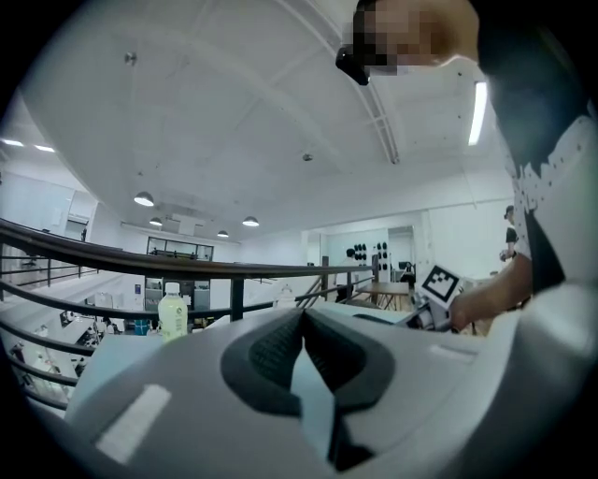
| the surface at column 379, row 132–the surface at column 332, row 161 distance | 132 centimetres. |
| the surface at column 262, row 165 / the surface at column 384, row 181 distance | 321 centimetres. |
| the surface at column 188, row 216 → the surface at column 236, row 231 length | 240 centimetres. |
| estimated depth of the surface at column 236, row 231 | 669 centimetres. |
